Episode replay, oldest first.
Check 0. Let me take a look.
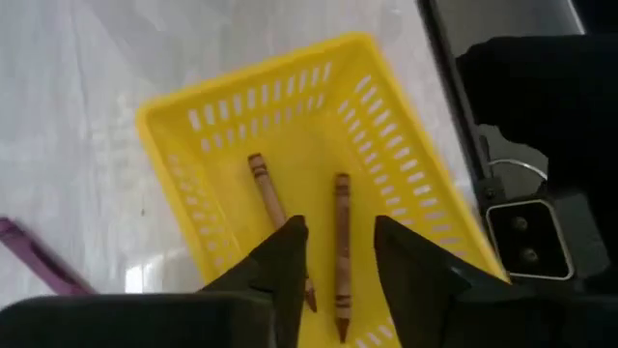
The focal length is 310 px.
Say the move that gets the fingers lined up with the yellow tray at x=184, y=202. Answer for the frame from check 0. 60 millimeters to the left and 4 millimeters up should do it.
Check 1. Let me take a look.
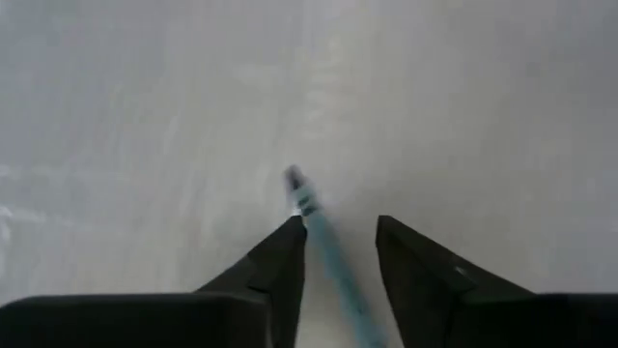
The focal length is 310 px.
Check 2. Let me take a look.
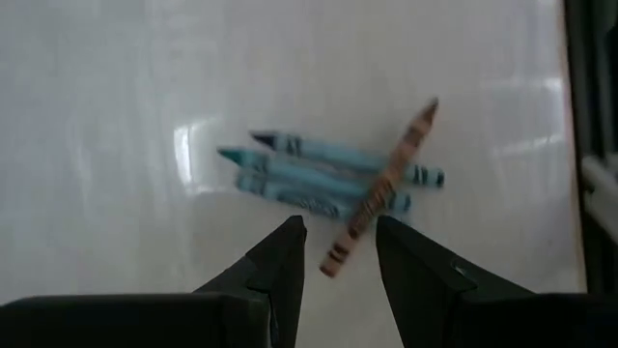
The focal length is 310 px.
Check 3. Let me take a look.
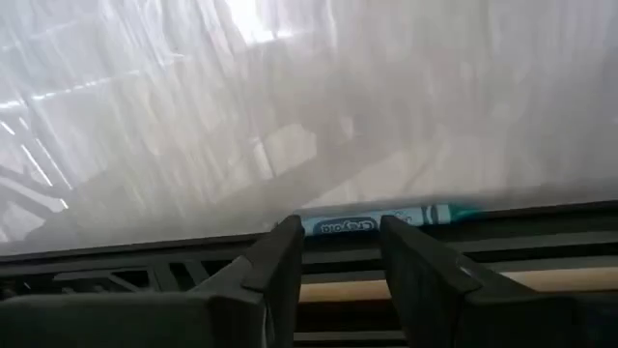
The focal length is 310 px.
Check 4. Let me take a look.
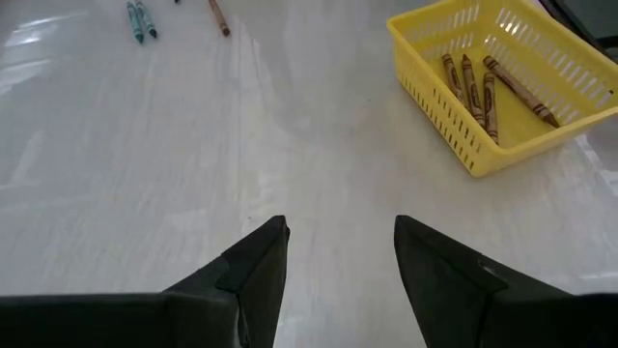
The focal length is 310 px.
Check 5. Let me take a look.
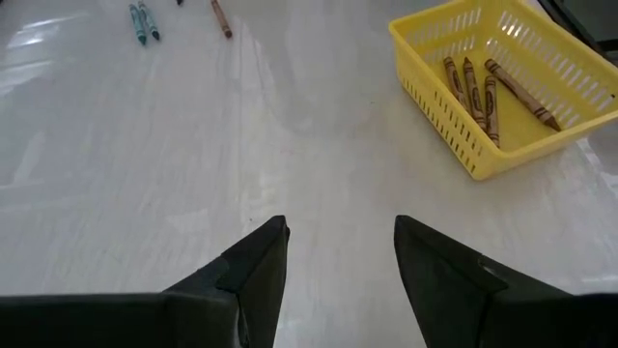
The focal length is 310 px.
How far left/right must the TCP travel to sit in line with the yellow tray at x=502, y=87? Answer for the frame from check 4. Should be 162 millimeters to the right.
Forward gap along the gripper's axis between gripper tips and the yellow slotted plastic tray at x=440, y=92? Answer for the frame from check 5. Approx. 138 millimeters.
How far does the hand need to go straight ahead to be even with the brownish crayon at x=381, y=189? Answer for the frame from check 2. Close to 13 millimeters.
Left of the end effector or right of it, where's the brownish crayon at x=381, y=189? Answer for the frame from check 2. Right, I think.
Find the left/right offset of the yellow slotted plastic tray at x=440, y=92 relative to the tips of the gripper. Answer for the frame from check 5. About 82 millimeters to the right.
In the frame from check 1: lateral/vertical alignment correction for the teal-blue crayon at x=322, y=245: Translate 6 millimeters to the left and 8 millimeters down.
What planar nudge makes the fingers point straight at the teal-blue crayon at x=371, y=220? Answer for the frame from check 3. 10 millimeters to the right and 4 millimeters up, then it's aligned.
